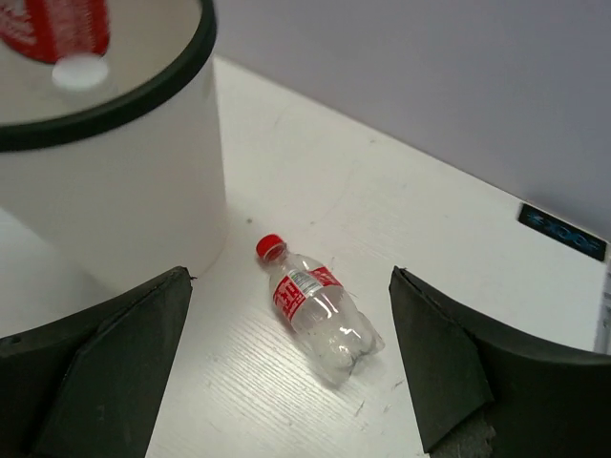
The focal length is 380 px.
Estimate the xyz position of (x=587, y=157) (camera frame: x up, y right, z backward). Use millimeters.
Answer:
(83, 303, -398)

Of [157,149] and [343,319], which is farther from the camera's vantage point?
[343,319]

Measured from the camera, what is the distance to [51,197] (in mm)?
203

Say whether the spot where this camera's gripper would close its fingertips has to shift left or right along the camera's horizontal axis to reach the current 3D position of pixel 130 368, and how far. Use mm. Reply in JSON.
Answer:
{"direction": "left", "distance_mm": 40}

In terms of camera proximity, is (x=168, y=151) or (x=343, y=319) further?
(x=343, y=319)

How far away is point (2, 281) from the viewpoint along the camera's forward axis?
0.377 meters

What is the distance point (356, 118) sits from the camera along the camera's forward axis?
52.2 cm

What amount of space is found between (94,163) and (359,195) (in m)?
0.323

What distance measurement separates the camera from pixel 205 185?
0.293 meters

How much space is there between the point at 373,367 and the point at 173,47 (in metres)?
0.328

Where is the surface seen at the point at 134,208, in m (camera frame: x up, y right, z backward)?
(0.017, -0.112, -0.242)

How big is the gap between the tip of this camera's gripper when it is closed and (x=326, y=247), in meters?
0.277

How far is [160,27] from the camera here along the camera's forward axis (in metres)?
0.275

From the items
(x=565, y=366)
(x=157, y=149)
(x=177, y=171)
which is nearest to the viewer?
(x=565, y=366)

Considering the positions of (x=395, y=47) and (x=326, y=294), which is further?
(x=395, y=47)

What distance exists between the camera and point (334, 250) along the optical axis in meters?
0.423

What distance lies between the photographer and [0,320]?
359 millimetres

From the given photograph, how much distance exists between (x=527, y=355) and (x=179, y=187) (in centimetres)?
23.7

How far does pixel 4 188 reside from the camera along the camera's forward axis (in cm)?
19.3

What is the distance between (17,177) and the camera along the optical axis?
0.608ft

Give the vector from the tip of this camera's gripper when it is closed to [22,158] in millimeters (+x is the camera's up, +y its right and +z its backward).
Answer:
(52, -128, -25)

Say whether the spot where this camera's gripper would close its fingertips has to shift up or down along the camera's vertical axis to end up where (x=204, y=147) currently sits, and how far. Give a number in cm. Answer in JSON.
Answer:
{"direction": "up", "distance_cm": 7.8}

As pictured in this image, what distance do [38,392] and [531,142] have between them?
0.482m

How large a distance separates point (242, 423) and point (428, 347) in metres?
0.278

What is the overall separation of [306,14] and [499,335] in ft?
1.518

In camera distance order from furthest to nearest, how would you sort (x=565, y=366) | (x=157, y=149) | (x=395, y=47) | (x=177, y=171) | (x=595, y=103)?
1. (x=395, y=47)
2. (x=595, y=103)
3. (x=177, y=171)
4. (x=157, y=149)
5. (x=565, y=366)

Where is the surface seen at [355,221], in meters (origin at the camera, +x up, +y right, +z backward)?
(0.015, 0.059, -0.444)
